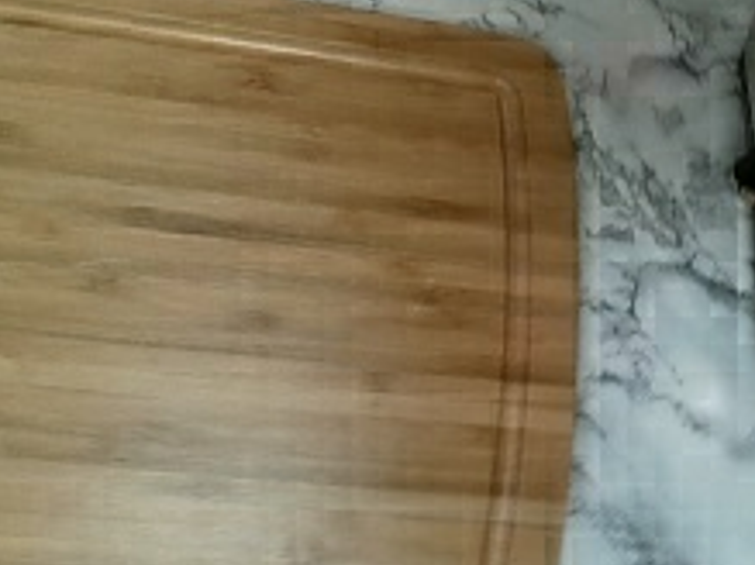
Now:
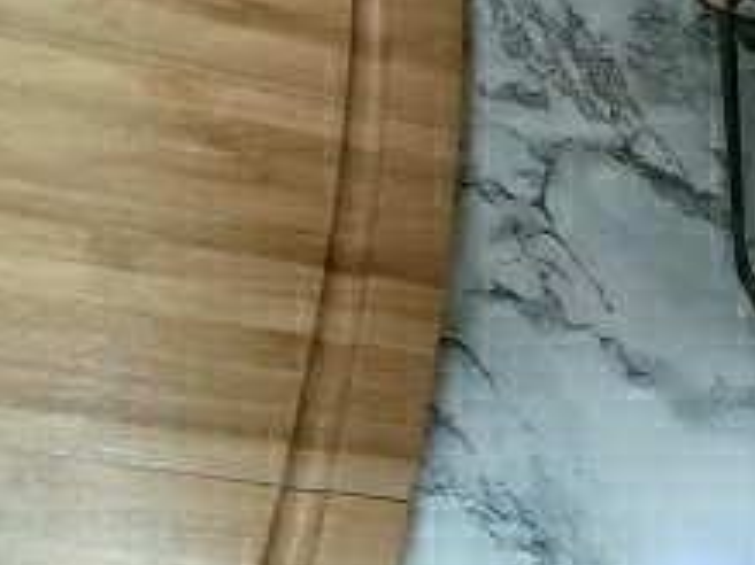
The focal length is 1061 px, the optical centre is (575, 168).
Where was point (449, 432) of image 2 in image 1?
[580, 474]
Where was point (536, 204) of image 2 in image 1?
[628, 312]
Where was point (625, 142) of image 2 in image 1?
[687, 261]
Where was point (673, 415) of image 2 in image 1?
[724, 453]
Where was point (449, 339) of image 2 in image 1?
[578, 412]
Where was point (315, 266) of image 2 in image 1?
[495, 380]
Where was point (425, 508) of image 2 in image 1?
[568, 525]
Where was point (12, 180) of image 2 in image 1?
[310, 341]
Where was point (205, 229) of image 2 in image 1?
[427, 362]
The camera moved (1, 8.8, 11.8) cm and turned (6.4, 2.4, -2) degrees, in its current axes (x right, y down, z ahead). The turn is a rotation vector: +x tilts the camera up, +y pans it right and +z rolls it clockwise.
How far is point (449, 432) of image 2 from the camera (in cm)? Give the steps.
Match in image 1: (580, 474)
Lens distortion: small
Without the rotation = (580, 474) rotated by (-6.4, -2.4, 2) degrees = (522, 607)
Parallax in y = 607 - 432 = 175 px
Pixels from centre = 607 - 168 = 439 px
Depth = (focal length * move down - pixels from centre * move ahead) / parallax = (1061 * 8.8 - 439 * 11.8) / 175 = (9336.8 - 5180.2) / 175 = 4156.6 / 175 = 23.8 cm
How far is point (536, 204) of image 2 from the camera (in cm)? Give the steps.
Match in image 1: (628, 312)
Lens distortion: small
Without the rotation = (628, 312) rotated by (-6.4, -2.4, 2) degrees = (577, 436)
Parallax in y = 436 - 204 = 232 px
Pixels from centre = 436 - 168 = 268 px
Depth = (focal length * move down - pixels from centre * move ahead) / parallax = (1061 * 8.8 - 268 * 11.8) / 232 = (9336.8 - 3162.4) / 232 = 6174.4 / 232 = 26.6 cm
